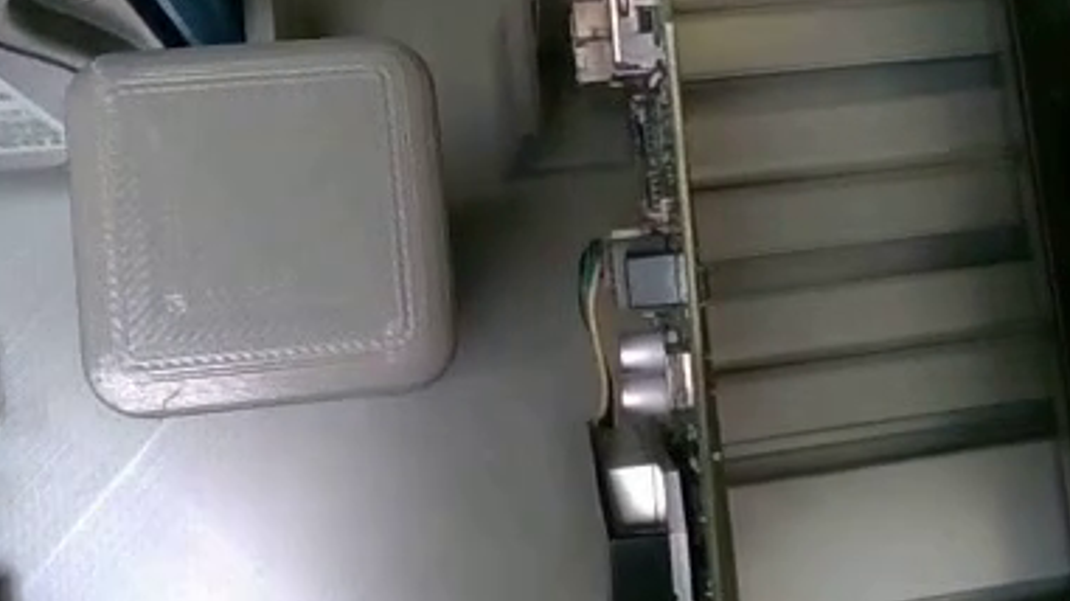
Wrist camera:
<question>Which way does the grey square plastic block at pixel (262, 226) slide in the picture if it's pulled away from the gpu, right or left?
(1) left
(2) right</question>
<answer>(1) left</answer>
<question>If a scanner read this picture from top to bottom, which of the gpu or the grey square plastic block at pixel (262, 226) would get scanned first?
(1) the gpu
(2) the grey square plastic block</question>
<answer>(2) the grey square plastic block</answer>
<question>Scanning the photo from the right edge inward, does the gpu show up earlier than the grey square plastic block at pixel (262, 226)?
(1) no
(2) yes</question>
<answer>(2) yes</answer>
<question>Of the gpu and the grey square plastic block at pixel (262, 226), is the grey square plastic block at pixel (262, 226) the one that isn't nearer the camera?
(1) no
(2) yes</question>
<answer>(1) no</answer>
<question>If the gripper traveled in a straight line from the camera to each object, which trip would be longer, the grey square plastic block at pixel (262, 226) or the gpu?
(1) the grey square plastic block
(2) the gpu</question>
<answer>(2) the gpu</answer>
